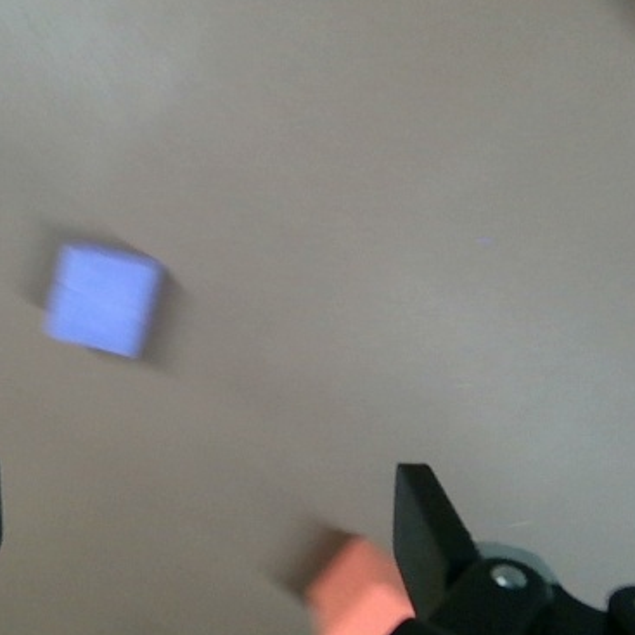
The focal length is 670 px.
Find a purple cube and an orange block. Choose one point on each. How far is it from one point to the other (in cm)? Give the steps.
Purple cube: at (102, 296), depth ≈ 44.9 cm
Orange block: at (357, 599), depth ≈ 46.2 cm
Offset in the image plane ≈ 27.3 cm
Depth offset = 46.2 − 44.9 = 1.3 cm
Distance = √(offset in the image plane² + depth offset²) = √(27.3² + 1.3²) = 27.3 cm
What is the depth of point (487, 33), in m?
0.505
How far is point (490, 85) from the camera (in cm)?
50.7
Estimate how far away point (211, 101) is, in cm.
50.3
